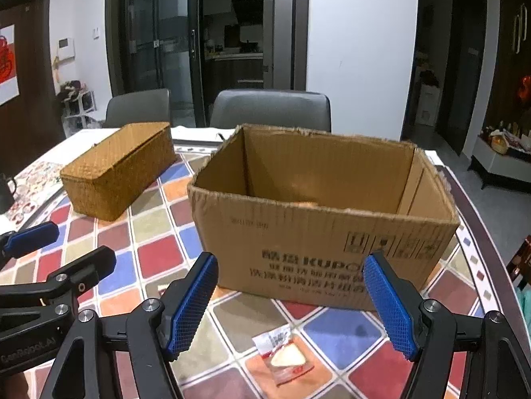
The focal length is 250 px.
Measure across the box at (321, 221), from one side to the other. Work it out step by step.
Real span ~ 19.8 cm
Opposite edges: (311, 304), (332, 134)
Span in pixels = sqrt((332 - 311)**2 + (304 - 134)**2) = 171 px
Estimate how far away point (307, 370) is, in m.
0.19
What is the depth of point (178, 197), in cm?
42.7
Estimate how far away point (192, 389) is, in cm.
16.7
